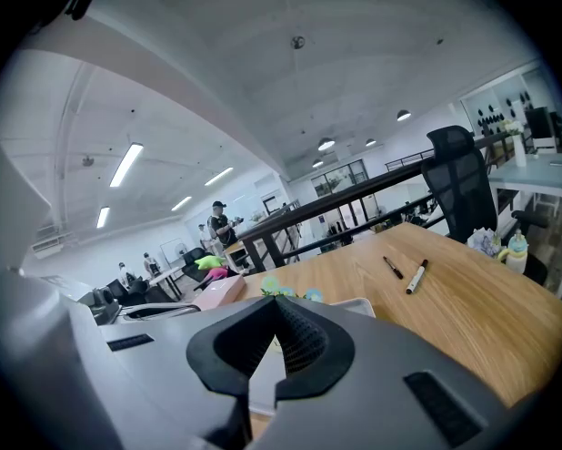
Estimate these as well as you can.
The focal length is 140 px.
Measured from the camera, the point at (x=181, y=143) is 9.3 ft away.
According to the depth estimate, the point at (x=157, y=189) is 13.2 ft from the camera.
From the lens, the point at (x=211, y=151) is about 12.8 ft away.
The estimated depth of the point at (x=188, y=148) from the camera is 10.5 ft.
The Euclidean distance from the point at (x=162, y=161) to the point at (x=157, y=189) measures 5.8 ft.
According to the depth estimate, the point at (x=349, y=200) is 2.4 ft from the camera.
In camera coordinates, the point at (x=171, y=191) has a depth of 15.8 ft.
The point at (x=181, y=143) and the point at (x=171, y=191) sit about 9.6 ft from each other.
